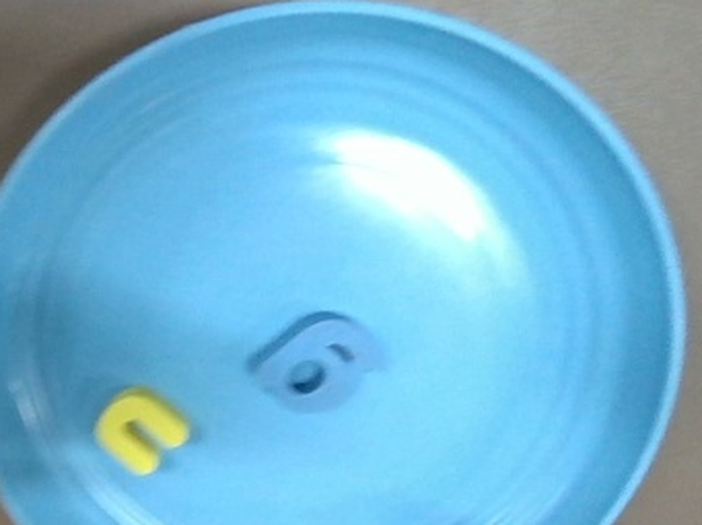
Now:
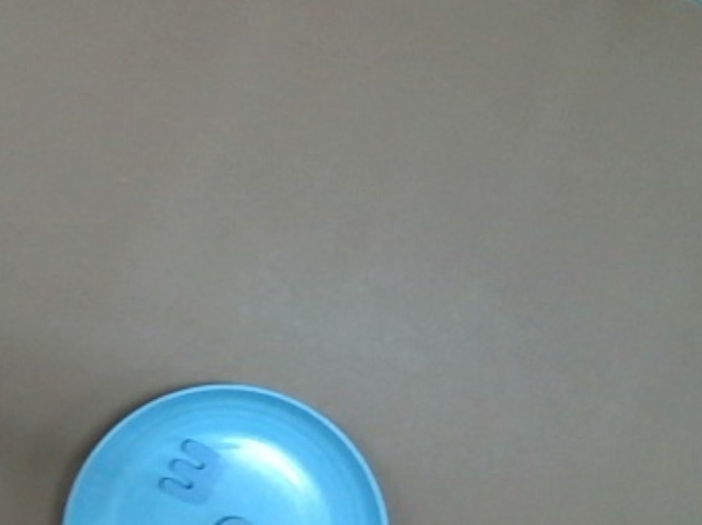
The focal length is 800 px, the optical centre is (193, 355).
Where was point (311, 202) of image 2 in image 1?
out of view
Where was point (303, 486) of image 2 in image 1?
[488, 255]
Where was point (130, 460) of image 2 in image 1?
[105, 184]
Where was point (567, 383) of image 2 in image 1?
out of view
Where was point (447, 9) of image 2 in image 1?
out of view
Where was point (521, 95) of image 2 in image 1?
out of view
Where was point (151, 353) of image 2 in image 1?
out of view
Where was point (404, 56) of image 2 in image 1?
out of view
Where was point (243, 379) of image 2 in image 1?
out of view
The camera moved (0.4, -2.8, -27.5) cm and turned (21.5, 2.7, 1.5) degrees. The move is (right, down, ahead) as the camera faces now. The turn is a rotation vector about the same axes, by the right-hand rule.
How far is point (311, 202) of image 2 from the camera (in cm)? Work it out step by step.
Match in image 1: out of view, so can't triangulate
Estimated depth ≈ 50.4 cm
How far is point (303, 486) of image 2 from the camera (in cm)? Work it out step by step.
Match in image 1: (488, 255)
Lens distortion: small
With the camera's turn undone = (488, 255) rotated by (-21.5, -2.7, -1.5) degrees = (453, 552)
Parallax in x = 453 − 303 = 150 px
Pixels from centre = 453 − 193 = 260 px
Depth = (focal length × move right − pixels from centre × move ahead) ÷ parallax = (800 × 0.4 − 260 × (-27.5)) ÷ 150 = (320 − (-7150)) ÷ 150 = 7470 ÷ 150 = 49.8 cm
